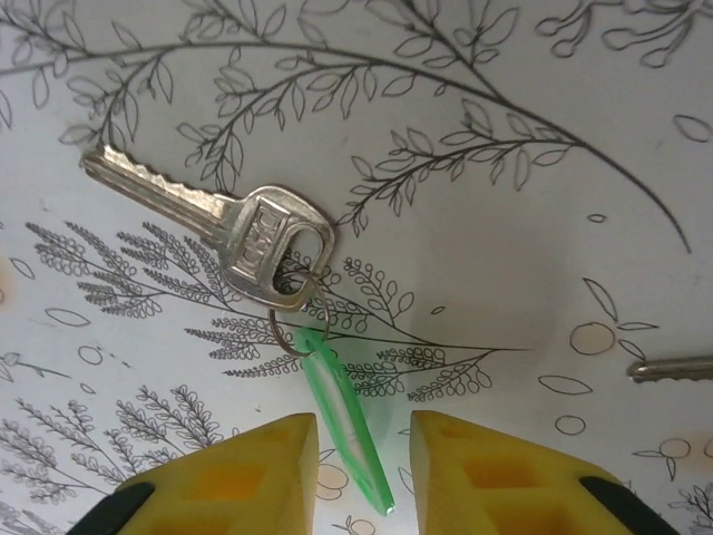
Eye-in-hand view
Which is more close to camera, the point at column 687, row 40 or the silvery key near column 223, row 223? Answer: the point at column 687, row 40
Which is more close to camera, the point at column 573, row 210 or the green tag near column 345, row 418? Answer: the point at column 573, row 210
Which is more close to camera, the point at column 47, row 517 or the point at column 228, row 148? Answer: the point at column 228, row 148
